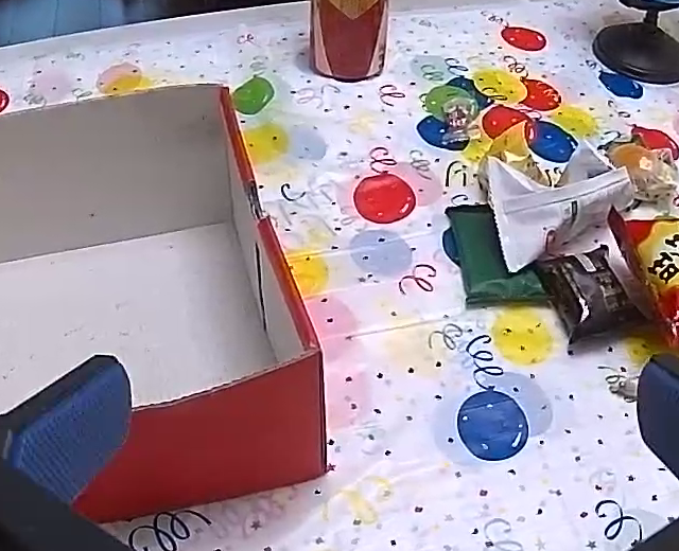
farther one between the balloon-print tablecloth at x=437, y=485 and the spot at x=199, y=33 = spot at x=199, y=33
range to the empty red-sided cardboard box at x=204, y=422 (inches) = 12.7
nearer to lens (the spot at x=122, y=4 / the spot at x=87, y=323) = spot at x=87, y=323
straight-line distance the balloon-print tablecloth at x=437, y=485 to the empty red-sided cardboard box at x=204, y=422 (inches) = 5.3
